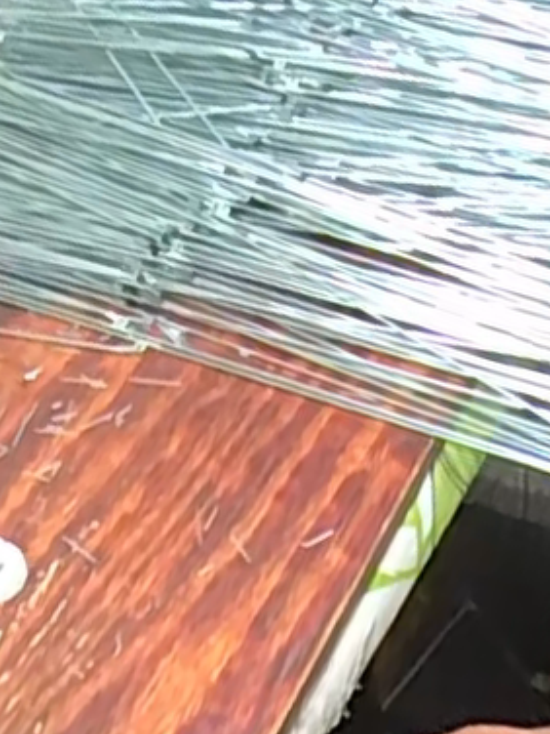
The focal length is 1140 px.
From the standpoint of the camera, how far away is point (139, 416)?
500 mm

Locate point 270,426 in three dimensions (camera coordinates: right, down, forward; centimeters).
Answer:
(-0.2, 2.5, 49.5)

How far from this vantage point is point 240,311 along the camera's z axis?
53.1 cm

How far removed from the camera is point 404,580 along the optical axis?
18.56 inches

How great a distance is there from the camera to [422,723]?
1.22m

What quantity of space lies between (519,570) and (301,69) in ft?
2.53

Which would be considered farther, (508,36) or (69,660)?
(508,36)

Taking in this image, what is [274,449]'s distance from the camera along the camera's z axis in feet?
1.60

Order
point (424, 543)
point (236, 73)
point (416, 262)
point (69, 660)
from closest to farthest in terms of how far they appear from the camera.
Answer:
point (69, 660) → point (424, 543) → point (416, 262) → point (236, 73)

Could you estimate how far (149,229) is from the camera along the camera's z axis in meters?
0.55

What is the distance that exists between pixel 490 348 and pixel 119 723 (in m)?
0.22

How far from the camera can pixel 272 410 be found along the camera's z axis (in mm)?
501

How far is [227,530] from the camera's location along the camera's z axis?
1.508 ft

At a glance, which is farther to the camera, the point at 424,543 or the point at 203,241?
the point at 203,241

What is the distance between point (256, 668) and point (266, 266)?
194 millimetres

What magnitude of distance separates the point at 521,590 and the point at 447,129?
30.46 inches

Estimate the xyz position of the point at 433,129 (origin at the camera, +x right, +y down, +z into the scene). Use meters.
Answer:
(0.080, -0.119, 0.563)

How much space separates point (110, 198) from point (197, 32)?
11.6cm

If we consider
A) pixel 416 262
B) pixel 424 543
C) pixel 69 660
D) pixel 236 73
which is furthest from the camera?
pixel 236 73

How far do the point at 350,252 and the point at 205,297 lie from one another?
0.07m

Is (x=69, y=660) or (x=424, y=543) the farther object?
(x=424, y=543)

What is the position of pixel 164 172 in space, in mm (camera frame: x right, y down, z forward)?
(-56, -98, 564)

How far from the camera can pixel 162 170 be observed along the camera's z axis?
565 millimetres
